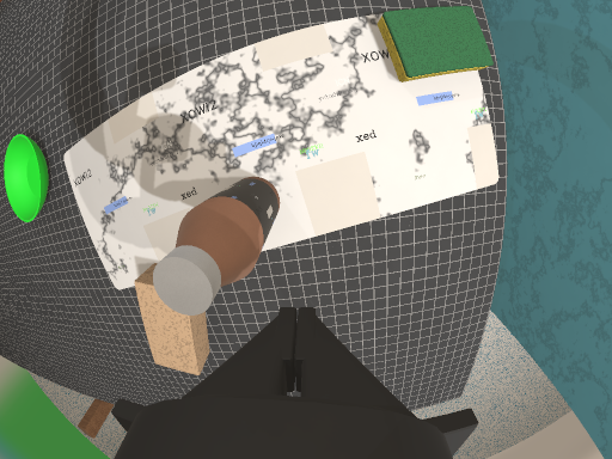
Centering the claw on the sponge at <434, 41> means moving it 5 inches to the right and 7 inches up.
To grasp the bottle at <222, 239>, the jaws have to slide left.
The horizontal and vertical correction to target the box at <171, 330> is 6 inches to the left and 5 inches down.
